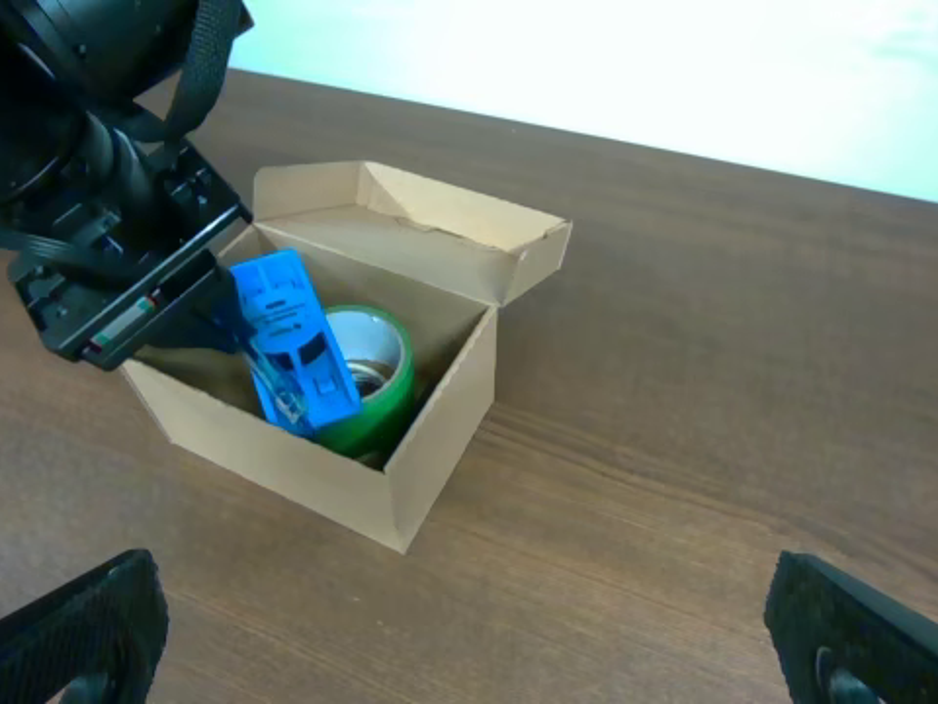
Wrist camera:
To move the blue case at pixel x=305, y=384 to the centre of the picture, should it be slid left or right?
right

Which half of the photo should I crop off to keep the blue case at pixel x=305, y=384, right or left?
right

